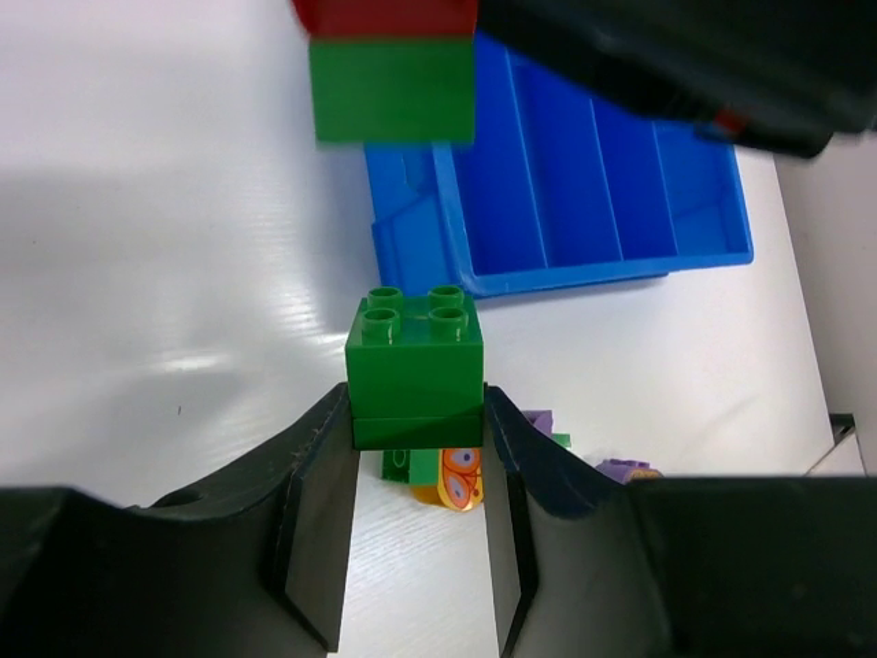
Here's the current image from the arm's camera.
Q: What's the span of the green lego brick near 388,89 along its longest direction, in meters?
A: 0.032 meters
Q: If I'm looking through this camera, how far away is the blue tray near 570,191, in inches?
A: 16.2 inches
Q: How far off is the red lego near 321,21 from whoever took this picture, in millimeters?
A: 99 millimeters
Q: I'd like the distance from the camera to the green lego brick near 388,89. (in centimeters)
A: 10.5 centimeters
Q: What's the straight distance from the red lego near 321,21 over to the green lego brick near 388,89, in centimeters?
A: 1.7 centimeters
